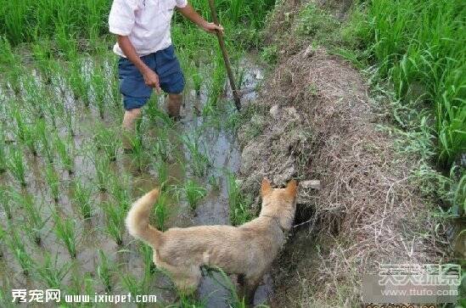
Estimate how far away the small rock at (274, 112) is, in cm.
411.7
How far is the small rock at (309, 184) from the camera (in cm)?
317.6
